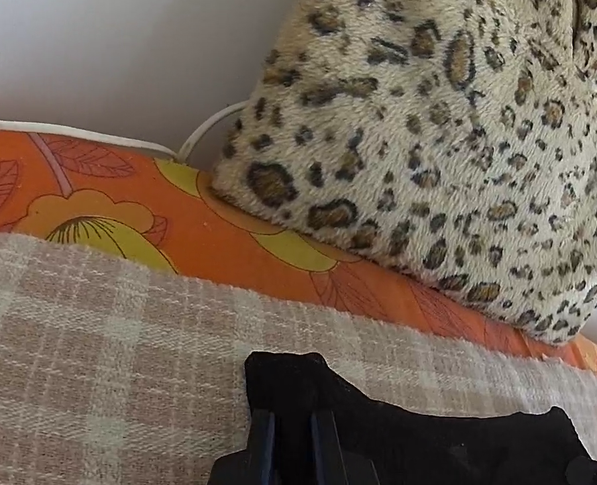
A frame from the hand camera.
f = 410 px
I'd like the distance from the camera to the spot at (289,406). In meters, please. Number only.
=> 0.117
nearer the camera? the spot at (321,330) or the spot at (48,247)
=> spot at (48,247)
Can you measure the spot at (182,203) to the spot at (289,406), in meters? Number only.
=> 0.120
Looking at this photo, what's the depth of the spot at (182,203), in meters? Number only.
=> 0.198
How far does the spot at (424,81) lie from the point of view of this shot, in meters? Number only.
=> 0.200
